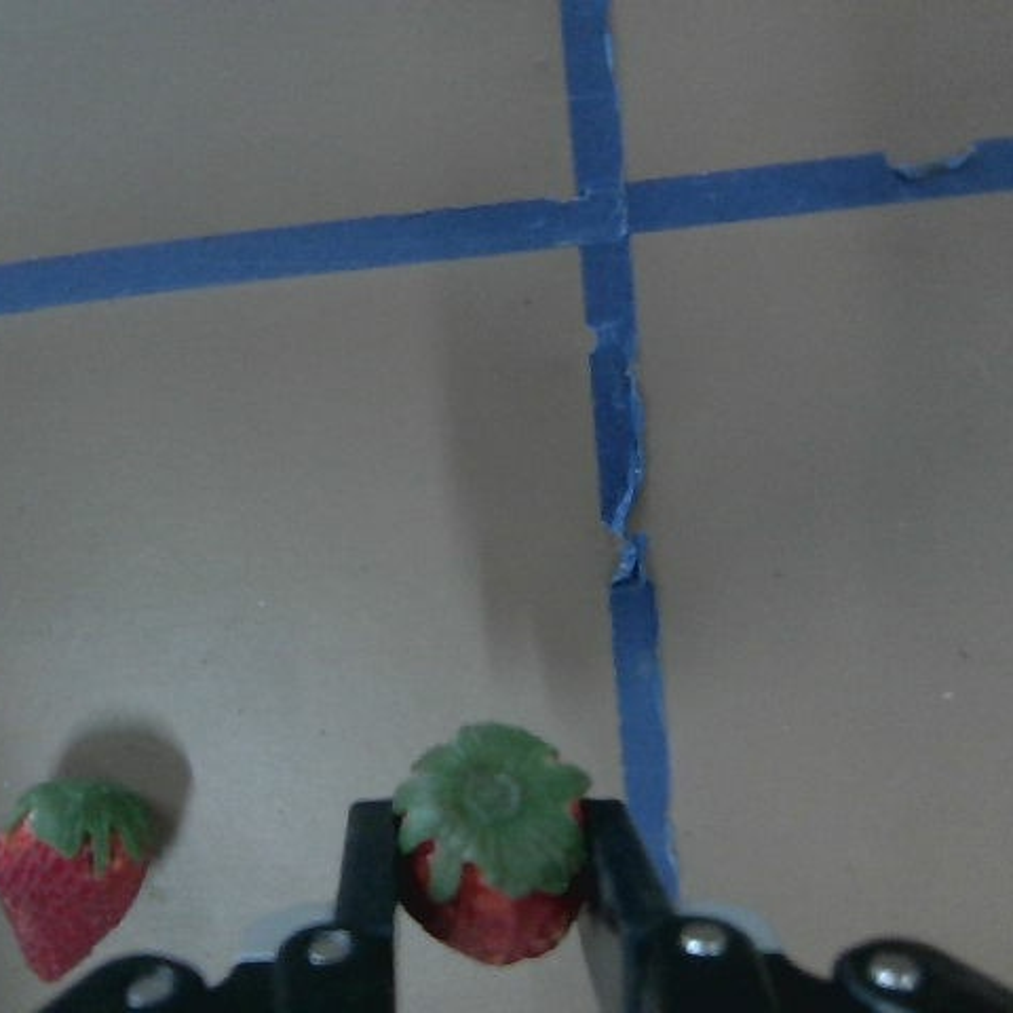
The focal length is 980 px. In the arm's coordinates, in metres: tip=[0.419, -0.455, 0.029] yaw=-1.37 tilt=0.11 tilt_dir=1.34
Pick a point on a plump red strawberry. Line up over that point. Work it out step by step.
Plump red strawberry: at (68, 855)
Where the gripper would land: (487, 862)
Offset right in the picture ≈ -0.080 m
Offset up in the picture ≈ -0.009 m
Picture right, in the arm's axes = (cos(yaw), sin(yaw)) = (cos(-1.37), sin(-1.37)) = (0.199, -0.980)
Picture up, in the arm's axes = (-sin(yaw), cos(yaw)) = (0.980, 0.199)
Move = offset right * picture right + offset up * picture up = -0.080 * (0.199, -0.980) + (-0.009) * (0.980, 0.199) = (-0.025, 0.077) m
Target = tip + move = (0.419, -0.455) + (-0.025, 0.077) = (0.394, -0.378) m
Length of the move = sqrt((-0.025)^2 + 0.077^2) = 0.081 m
Already lined up (within 0.02 m)? 0.081 >= 0.02, so no
